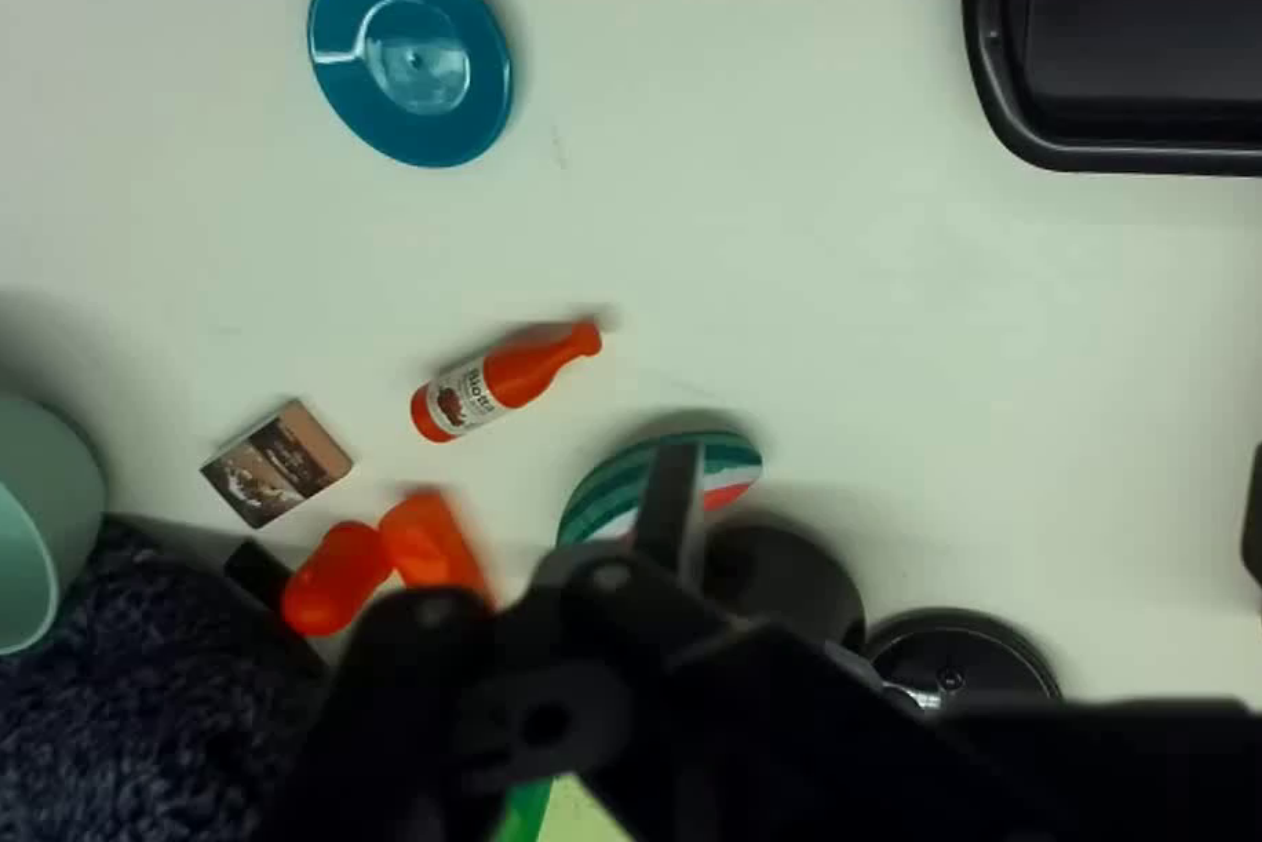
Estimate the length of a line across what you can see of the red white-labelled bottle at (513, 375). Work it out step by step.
Physical size ≈ 11.1 cm
Endpoints: (413, 423), (600, 334)
Size in the image = sqrt((600 - 413)^2 + (423 - 334)^2) = 207 px
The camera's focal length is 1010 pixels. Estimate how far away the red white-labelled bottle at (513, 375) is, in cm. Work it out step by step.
Distance = focal length * physical size / size in the image = 1010 * 11.1 / 207 = 54.2 cm
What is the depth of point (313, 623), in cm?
56.3
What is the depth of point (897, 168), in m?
0.45
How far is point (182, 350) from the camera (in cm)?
57.2
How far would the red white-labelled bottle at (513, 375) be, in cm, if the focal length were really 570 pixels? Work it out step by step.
Distance = focal length * physical size / size in the image = 570 * 11.1 / 207 = 30.6 cm
